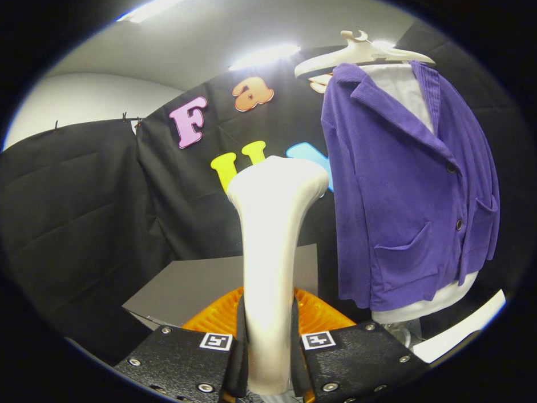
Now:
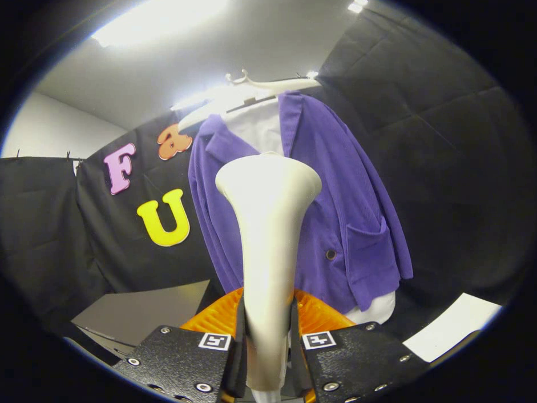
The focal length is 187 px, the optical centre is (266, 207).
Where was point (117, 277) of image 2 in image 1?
[181, 237]
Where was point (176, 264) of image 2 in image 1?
hidden
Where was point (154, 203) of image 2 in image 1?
[231, 155]
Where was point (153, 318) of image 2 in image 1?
hidden
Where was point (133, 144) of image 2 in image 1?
[203, 97]
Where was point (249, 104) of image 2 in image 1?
[379, 63]
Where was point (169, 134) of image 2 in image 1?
[246, 87]
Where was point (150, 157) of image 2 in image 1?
[225, 109]
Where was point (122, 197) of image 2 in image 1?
[193, 150]
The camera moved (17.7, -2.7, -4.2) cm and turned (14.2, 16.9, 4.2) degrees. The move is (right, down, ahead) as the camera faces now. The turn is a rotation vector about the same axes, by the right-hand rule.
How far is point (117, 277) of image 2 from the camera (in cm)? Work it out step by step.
Same point in image 1: (181, 237)
Lens distortion: too large to triangulate
Estimated depth ≈ 80.3 cm
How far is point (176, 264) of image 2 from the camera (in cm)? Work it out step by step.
Same point in image 1: hidden, so can't triangulate
Estimated depth ≈ 89.7 cm
